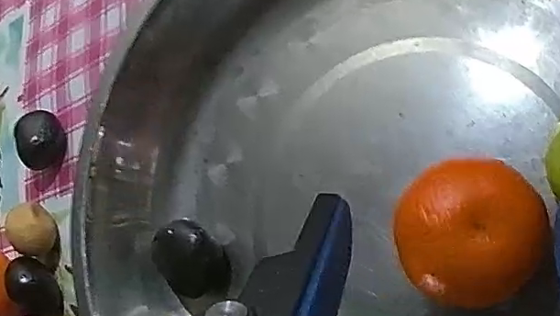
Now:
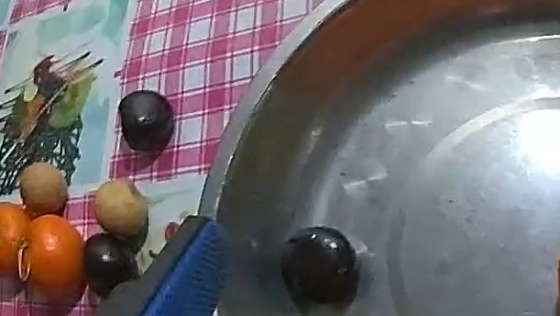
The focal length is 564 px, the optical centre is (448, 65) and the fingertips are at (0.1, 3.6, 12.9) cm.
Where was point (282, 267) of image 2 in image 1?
[156, 266]
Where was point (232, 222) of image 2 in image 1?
[100, 231]
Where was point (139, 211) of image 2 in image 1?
[44, 230]
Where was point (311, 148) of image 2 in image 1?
[170, 140]
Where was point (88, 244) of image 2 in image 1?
[8, 270]
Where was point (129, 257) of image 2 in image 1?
[45, 276]
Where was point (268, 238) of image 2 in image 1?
[144, 237]
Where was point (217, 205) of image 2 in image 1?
[84, 216]
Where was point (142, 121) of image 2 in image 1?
[35, 141]
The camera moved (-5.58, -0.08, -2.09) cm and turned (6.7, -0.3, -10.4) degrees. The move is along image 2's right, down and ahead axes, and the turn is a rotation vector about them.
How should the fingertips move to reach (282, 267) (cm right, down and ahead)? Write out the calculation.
Same point in image 1: (156, 266)
Lens distortion: too large to triangulate
Depth by eye ≈ 18.3 cm
Right of the camera ≈ -5.8 cm
Down from the camera ≈ 7.1 cm
From the fingertips = (right, down, depth) - fingertips = (-5.8, 7.1, 18.3) - (0.1, 3.6, 12.9) = (-5.9, 3.5, 5.4) cm
Would closing now pinch that exact spot? no
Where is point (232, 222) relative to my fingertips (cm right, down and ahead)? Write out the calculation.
Same point in image 1: (100, 231)
Lens distortion: too large to triangulate
Depth by eye ≈ 18.0 cm
Right of the camera ≈ -7.5 cm
Down from the camera ≈ 5.4 cm
From the fingertips = (right, down, depth) - fingertips = (-7.5, 5.4, 18.0) - (0.1, 3.6, 12.9) = (-7.6, 1.8, 5.1) cm
Would closing now pinch that exact spot? no
